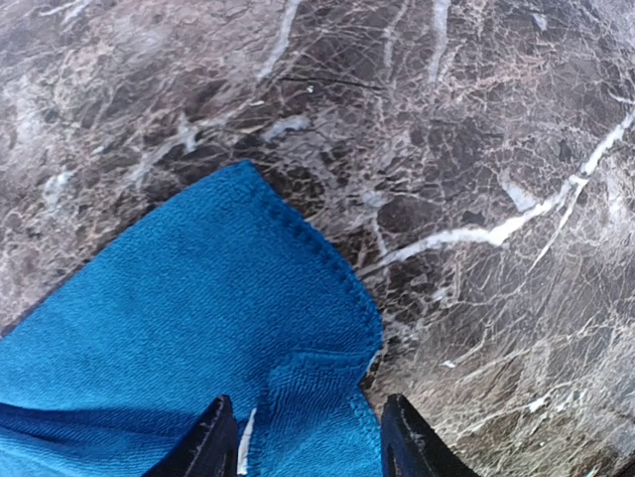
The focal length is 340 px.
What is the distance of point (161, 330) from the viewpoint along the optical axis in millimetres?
104

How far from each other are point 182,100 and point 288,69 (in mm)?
36

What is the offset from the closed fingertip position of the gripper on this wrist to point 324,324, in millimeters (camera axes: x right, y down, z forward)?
(5, -25, 12)

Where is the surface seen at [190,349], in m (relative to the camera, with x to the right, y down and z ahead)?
(-0.040, 0.037, 0.105)

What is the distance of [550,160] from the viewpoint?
104 millimetres

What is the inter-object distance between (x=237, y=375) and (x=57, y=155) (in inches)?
4.08

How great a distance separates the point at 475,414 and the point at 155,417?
127mm

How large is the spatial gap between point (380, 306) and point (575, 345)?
99 mm

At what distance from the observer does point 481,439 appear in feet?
0.386

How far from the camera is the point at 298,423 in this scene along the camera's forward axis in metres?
0.105

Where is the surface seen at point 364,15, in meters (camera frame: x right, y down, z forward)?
(0.019, -0.075, 0.097)

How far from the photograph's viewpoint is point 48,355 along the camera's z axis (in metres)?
0.103

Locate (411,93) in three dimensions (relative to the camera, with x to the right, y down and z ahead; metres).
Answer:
(0.033, -0.047, 0.100)

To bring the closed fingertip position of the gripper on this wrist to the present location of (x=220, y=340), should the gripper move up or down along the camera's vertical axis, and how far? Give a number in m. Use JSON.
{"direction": "up", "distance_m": 0.019}

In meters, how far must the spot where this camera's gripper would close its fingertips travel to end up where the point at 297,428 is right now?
0.018

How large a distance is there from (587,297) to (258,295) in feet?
0.448

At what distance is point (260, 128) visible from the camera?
0.332 feet

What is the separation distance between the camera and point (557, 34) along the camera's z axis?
9.7 cm

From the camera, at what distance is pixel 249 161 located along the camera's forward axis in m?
0.099

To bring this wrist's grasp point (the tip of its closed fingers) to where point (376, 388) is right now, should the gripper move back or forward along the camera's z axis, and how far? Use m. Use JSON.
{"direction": "forward", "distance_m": 0.019}

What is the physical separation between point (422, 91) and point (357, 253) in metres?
0.058

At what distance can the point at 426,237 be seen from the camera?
0.349 ft
